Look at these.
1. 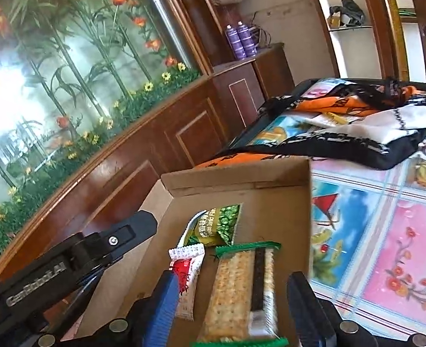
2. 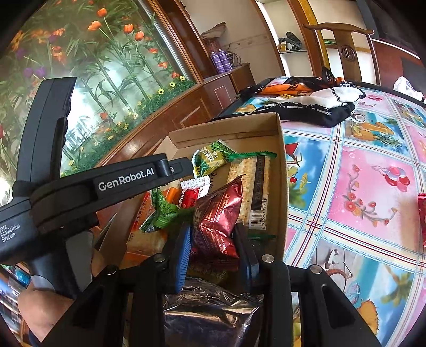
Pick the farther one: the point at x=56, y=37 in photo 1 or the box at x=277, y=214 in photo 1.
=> the point at x=56, y=37 in photo 1
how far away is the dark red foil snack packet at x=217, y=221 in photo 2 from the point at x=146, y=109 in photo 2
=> approx. 41.7 inches
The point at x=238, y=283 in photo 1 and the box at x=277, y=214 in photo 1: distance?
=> approx. 4.1 inches
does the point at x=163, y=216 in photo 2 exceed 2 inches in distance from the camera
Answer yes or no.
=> yes
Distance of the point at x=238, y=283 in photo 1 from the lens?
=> approx. 7.0 inches
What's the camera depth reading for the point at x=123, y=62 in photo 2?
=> approx. 28.7 inches
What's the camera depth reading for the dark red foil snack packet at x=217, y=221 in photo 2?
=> approx. 4.2 inches
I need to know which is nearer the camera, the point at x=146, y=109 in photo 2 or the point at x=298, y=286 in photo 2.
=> the point at x=298, y=286 in photo 2
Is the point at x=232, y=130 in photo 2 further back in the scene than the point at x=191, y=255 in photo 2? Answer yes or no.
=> yes
